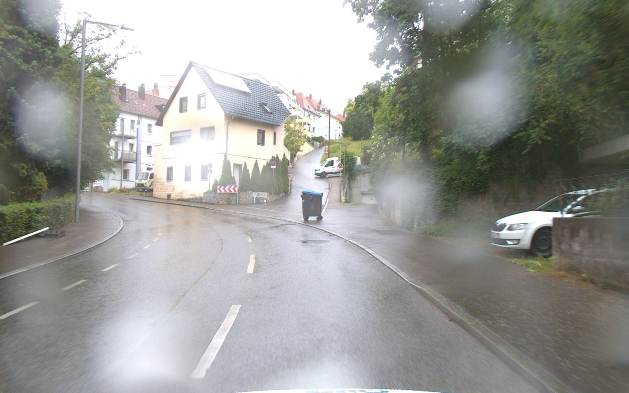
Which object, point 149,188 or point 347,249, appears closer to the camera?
point 347,249

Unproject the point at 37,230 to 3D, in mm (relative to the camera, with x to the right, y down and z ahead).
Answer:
(-8501, 1080, 15961)

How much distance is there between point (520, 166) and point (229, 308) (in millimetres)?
13617

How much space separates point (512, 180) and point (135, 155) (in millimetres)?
48359

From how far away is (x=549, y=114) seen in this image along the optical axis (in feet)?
52.0

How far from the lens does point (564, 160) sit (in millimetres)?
17598

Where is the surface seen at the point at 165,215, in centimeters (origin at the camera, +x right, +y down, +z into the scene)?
(-862, 122, 2963)

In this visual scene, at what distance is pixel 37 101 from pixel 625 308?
17.0m

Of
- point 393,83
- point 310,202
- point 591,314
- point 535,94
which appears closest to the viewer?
point 535,94

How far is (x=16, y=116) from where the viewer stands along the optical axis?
17.5 m

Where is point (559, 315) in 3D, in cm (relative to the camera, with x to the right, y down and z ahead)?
(290, 140, 639)

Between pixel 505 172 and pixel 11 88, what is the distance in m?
16.6

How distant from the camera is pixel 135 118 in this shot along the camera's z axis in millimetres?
60206

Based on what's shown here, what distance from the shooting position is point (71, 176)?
25.1 metres

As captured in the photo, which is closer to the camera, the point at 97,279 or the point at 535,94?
the point at 535,94

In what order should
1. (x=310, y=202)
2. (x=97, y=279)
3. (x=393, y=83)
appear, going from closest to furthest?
(x=97, y=279) < (x=393, y=83) < (x=310, y=202)

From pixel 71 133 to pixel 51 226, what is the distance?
286 inches

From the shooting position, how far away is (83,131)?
24.5m

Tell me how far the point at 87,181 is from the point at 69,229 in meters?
7.69

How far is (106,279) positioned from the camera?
374 inches

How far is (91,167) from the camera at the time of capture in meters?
25.2

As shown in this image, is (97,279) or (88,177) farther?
(88,177)

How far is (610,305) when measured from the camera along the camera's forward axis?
6.84 m
